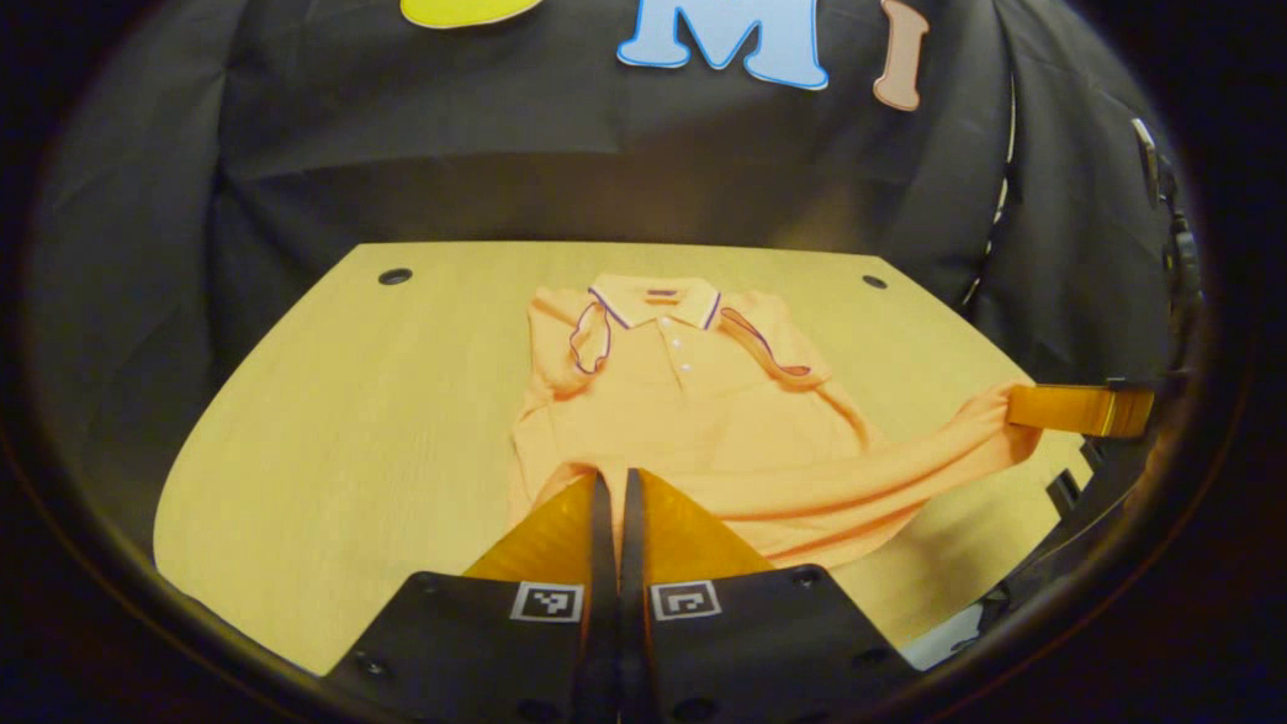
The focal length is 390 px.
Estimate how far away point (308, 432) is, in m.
0.276
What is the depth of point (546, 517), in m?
0.105
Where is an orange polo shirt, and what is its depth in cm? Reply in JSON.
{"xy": [683, 387], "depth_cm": 39.1}
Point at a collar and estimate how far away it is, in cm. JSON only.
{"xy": [640, 297], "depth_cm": 54.7}
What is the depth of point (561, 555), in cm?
8.3
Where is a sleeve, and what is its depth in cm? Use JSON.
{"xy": [568, 322], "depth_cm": 47.1}
